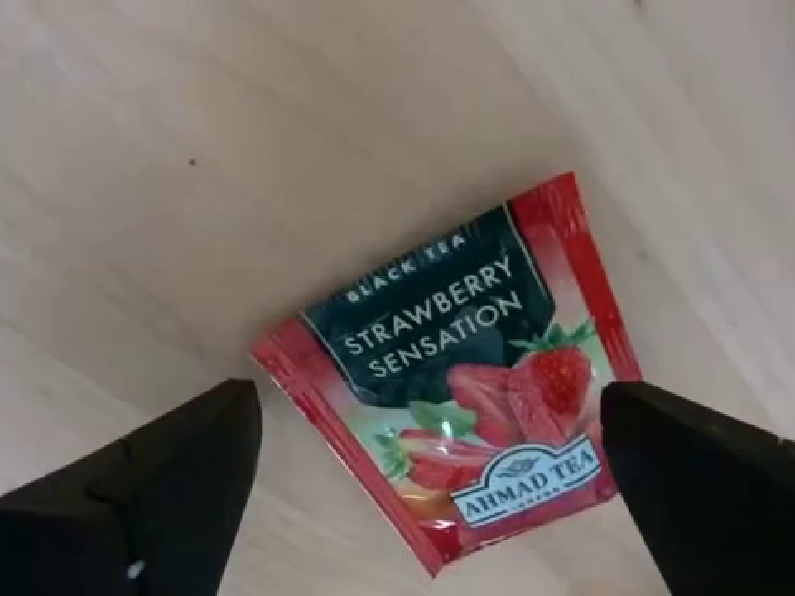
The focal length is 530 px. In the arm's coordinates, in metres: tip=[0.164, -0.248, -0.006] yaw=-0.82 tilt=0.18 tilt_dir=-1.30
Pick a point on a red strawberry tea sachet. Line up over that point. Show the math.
Red strawberry tea sachet: at (459, 379)
Spot straight below the gripper: (429, 387)
Gap right in the image ≈ 0.006 m
Gap up in the image ≈ 0.001 m
Image right, in the arm's axes = (cos(yaw), sin(yaw)) = (cos(-0.82), sin(-0.82)) = (0.682, -0.731)
Image up, in the arm's axes = (-sin(yaw), cos(yaw)) = (0.731, 0.682)
Move = gap right × image right + gap up × image up = 0.006 × (0.682, -0.731) + 0.001 × (0.731, 0.682) = (0.005, -0.004) m
New position = tip + move = (0.164, -0.248) + (0.005, -0.004) = (0.169, -0.252) m
Length of the move = √(0.005² + (-0.004)²) = 0.006 m
Lined up already (within 0.02 m)? 0.006 < 0.02, so yes
